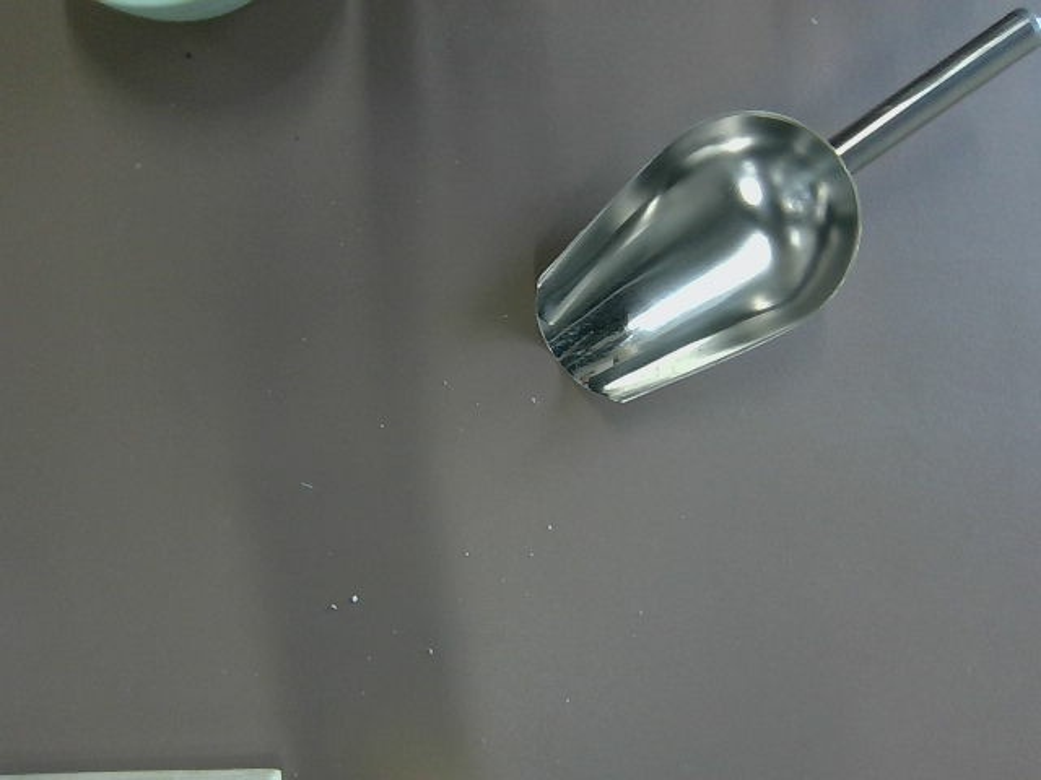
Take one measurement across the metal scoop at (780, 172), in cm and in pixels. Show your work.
Physical size ~ 8.0 cm
Edges: (725, 117), (856, 248)
Apparent size = sqrt((856 - 725)**2 + (248 - 117)**2) = 185 px
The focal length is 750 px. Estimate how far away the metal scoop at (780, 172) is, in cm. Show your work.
Distance = focal length * physical size / apparent size = 750 * 8.0 / 185 = 32.4 cm
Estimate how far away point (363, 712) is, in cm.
37.1
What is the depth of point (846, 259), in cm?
32.5
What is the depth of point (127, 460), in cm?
36.8
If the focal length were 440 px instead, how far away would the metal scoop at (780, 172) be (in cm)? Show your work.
Distance = focal length * physical size / apparent size = 440 * 8.0 / 185 = 19.0 cm
